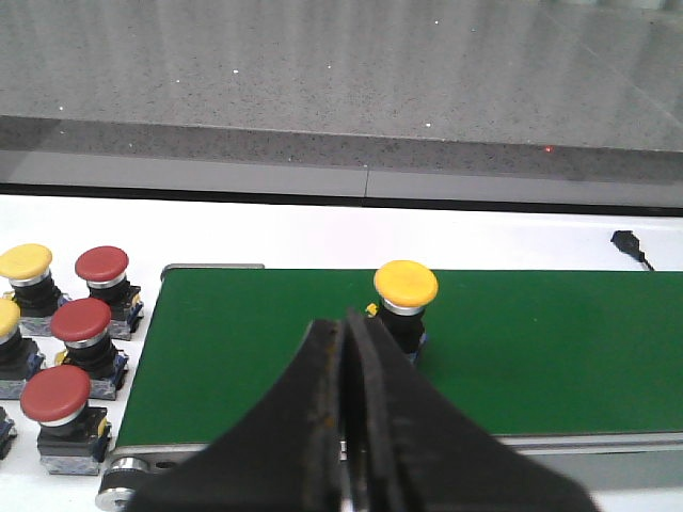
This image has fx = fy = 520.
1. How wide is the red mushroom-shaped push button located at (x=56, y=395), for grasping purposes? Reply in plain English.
The real-world width of the red mushroom-shaped push button located at (x=56, y=395) is close to 1.5 in.
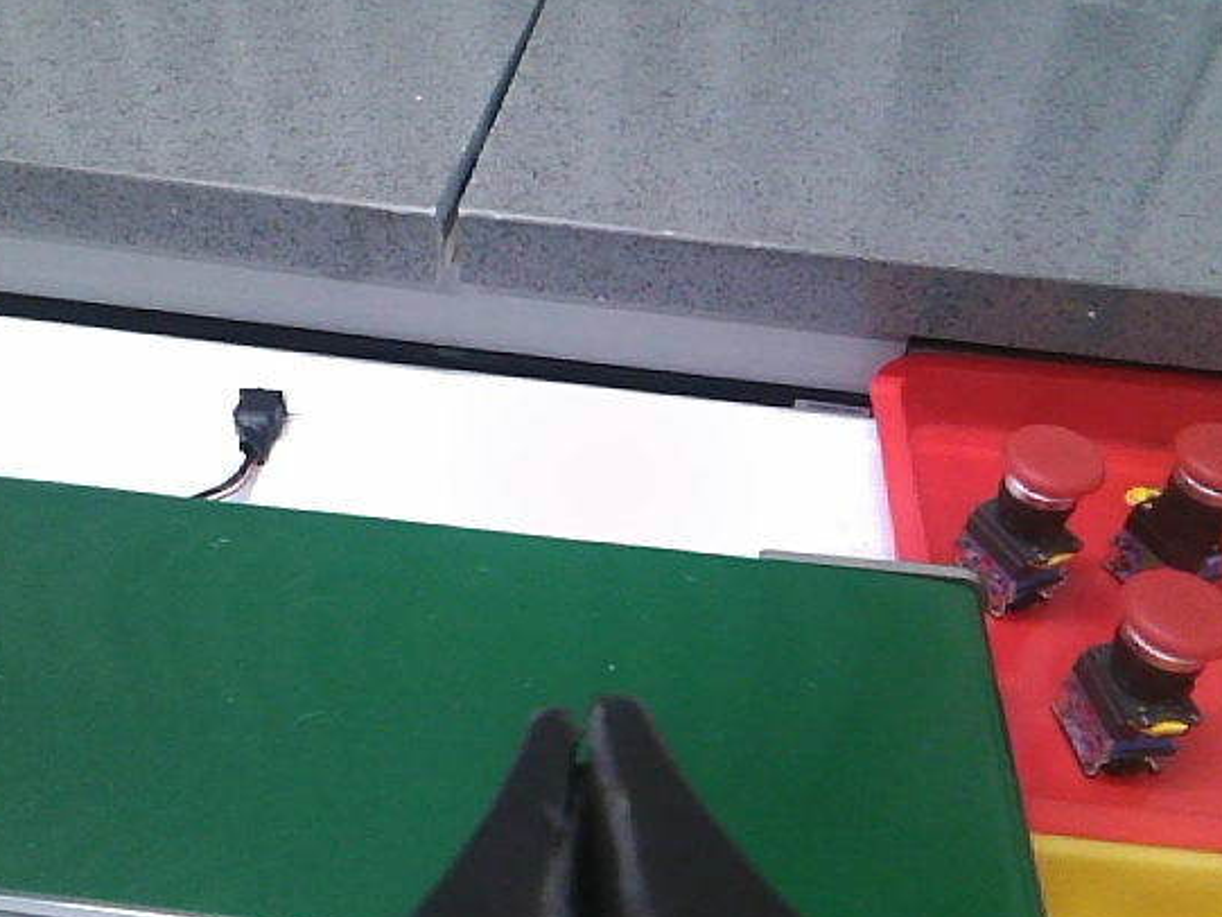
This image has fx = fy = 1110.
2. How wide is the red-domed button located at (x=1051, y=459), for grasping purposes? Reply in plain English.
The real-world width of the red-domed button located at (x=1051, y=459) is close to 1.4 in.
